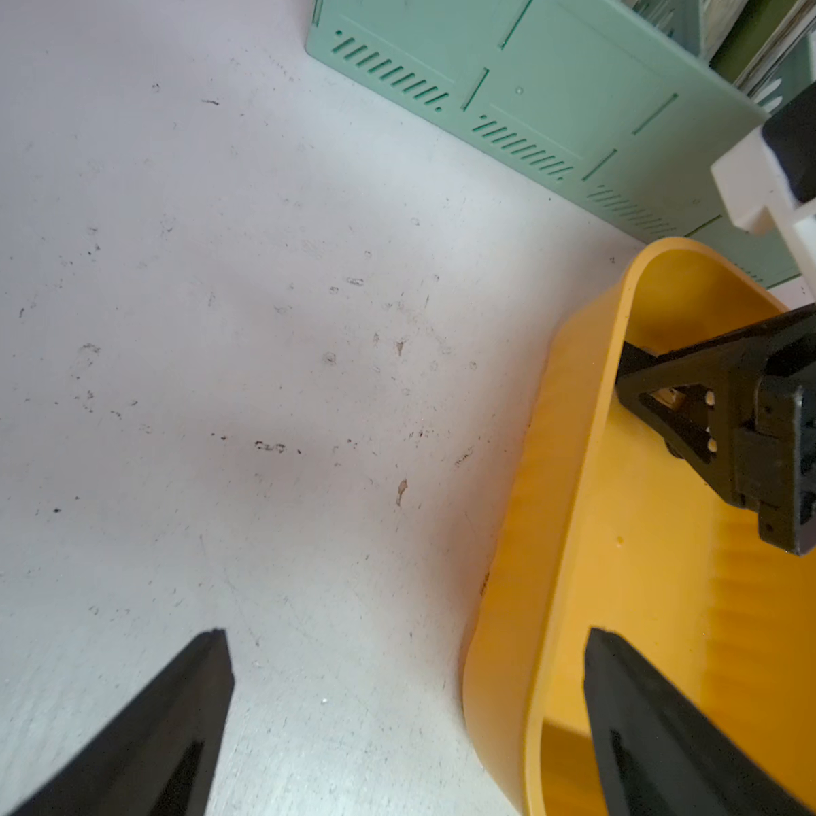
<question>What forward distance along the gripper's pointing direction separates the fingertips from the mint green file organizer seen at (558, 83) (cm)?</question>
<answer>About 19.3 cm.</answer>
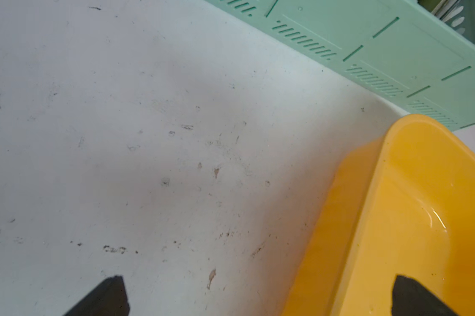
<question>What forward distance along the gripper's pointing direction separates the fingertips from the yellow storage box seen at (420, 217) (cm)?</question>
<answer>About 14.1 cm.</answer>
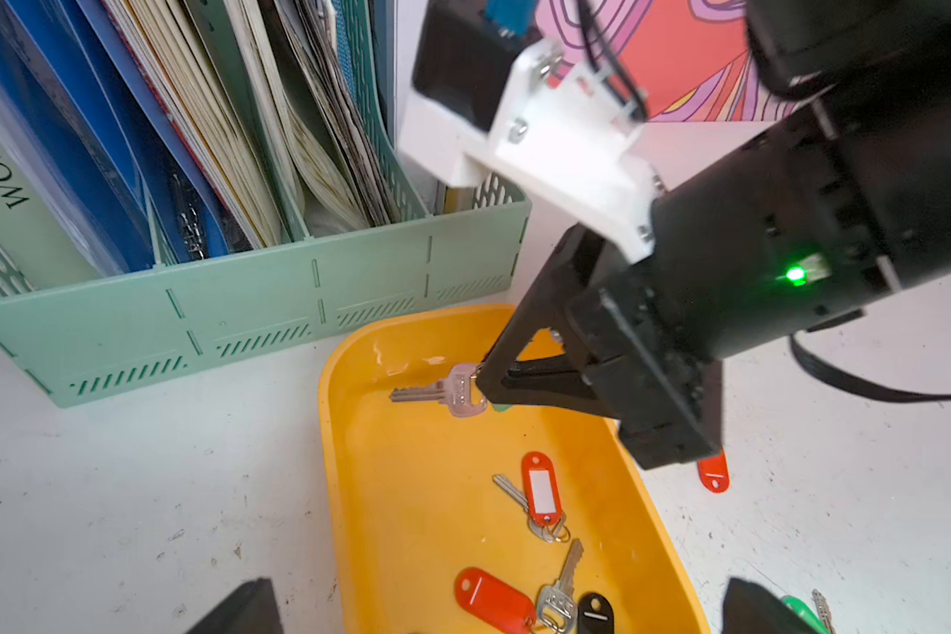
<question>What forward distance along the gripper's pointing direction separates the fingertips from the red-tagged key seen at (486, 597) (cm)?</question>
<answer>About 12.1 cm.</answer>
